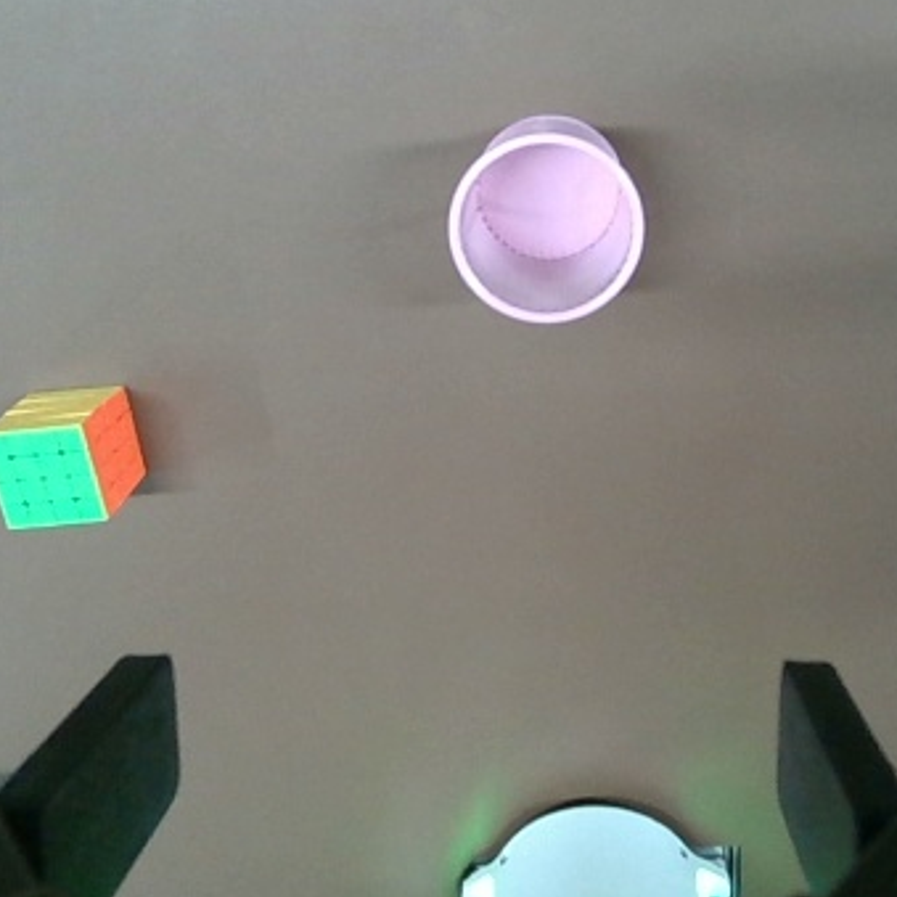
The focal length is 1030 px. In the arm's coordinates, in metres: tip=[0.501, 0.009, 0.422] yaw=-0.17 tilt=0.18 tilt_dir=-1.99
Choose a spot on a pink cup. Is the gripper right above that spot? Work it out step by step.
Pink cup: at (546, 226)
Spot straight below the gripper: (556, 251)
Error right in the picture ≈ -0.005 m
Error up in the picture ≈ 0.014 m
Picture right, in the arm's axes = (cos(yaw), sin(yaw)) = (cos(-0.17), sin(-0.17)) = (0.986, -0.169)
Picture up, in the arm's axes = (-sin(yaw), cos(yaw)) = (0.169, 0.986)
Move = error right × picture right + error up × picture up = -0.005 × (0.986, -0.169) + 0.014 × (0.169, 0.986) = (-0.003, 0.015) m
New position = tip + move = (0.501, 0.009) + (-0.003, 0.015) = (0.498, 0.024) m
Distance to move = √((-0.003)² + 0.015²) = 0.015 m
Lined up (within 0.02 m)? 0.015 < 0.02, so yes
